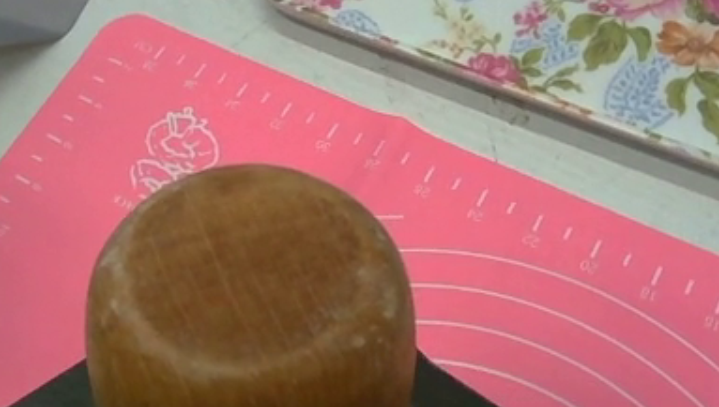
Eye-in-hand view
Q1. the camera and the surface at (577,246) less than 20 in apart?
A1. Yes.

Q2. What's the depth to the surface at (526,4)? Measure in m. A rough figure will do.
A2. Around 0.30 m.

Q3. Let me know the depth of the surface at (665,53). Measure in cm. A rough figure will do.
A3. Around 29 cm.

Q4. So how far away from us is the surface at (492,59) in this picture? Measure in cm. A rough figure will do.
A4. Around 29 cm.

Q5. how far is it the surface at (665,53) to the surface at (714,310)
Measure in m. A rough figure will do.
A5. Around 0.09 m.

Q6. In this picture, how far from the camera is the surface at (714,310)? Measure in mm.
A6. Around 253 mm.

